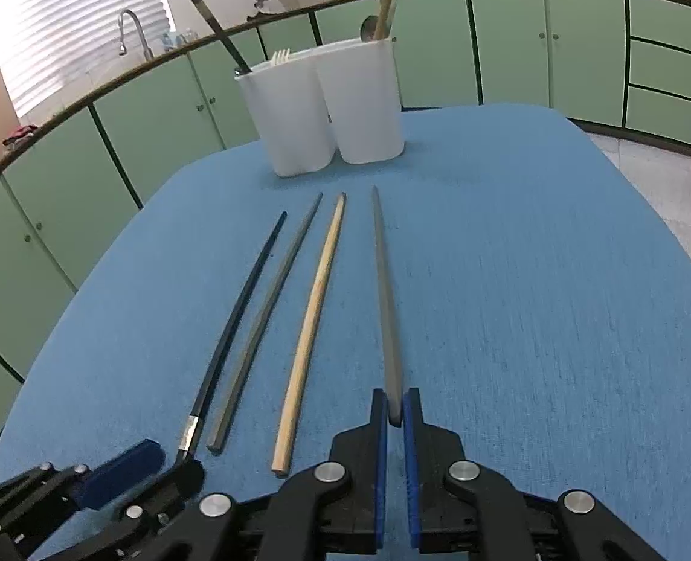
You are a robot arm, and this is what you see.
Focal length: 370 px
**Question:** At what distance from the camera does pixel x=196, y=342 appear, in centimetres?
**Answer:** Approximately 22.3cm

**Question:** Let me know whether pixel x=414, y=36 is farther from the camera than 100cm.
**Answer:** Yes

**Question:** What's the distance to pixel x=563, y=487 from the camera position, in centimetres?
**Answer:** Approximately 10.4cm

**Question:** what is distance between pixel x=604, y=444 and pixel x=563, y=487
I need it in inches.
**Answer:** Approximately 1.0in

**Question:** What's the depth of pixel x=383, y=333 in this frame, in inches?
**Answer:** Approximately 7.1in

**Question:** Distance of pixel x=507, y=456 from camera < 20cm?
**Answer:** Yes

